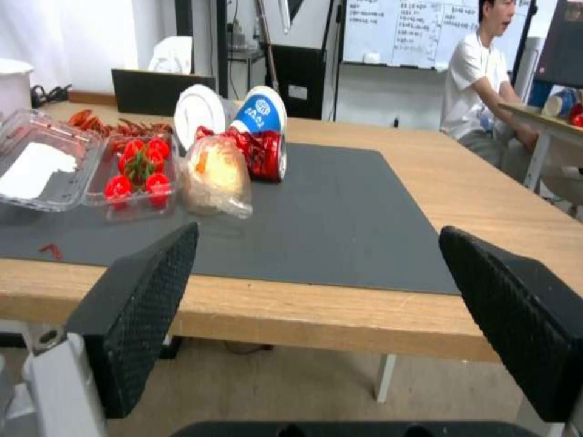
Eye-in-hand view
- Does pixel <285, 327> sit beyond the 320 mm mark from the camera? Answer yes or no.
= No
- Quick one: pixel <415, 84> or pixel <313, 397>, which is farther out from the camera?
= pixel <415, 84>
- distance pixel <150, 47> and pixel <285, 327>
(Unit: millimeters) Leave out the unit.
= 854
- What is the distance between the camera and pixel <512, 397>, in millimeters? Leave out the unit.
= 1092
- which is deeper pixel <288, 42> or pixel <150, 47>
= pixel <288, 42>
- In this picture, how far from the camera is pixel <114, 34>, in millimeters? Leave out the unit.
= 721
